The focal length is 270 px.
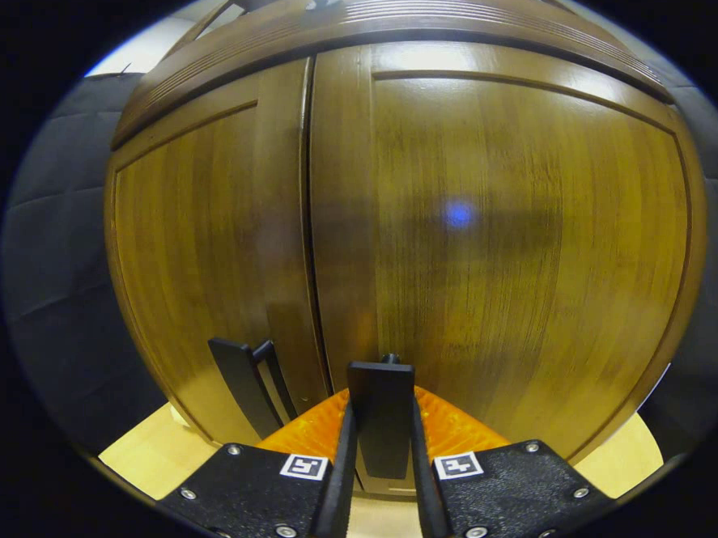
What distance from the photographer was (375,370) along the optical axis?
0.379 feet

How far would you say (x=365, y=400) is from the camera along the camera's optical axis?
120 millimetres

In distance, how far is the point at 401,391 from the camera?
0.12 meters

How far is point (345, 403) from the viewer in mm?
129

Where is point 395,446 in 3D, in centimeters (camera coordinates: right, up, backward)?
(1.9, -12.4, -12.2)

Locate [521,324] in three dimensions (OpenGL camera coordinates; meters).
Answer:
(0.112, -0.043, -0.150)

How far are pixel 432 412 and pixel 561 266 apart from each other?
0.14 meters

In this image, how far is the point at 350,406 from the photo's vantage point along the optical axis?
0.12 m

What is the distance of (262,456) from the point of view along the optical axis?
65 millimetres

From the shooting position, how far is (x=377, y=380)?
11.6cm

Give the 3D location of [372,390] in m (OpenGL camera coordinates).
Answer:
(0.006, -0.070, -0.118)

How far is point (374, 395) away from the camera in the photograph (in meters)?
0.12

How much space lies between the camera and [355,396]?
0.12m
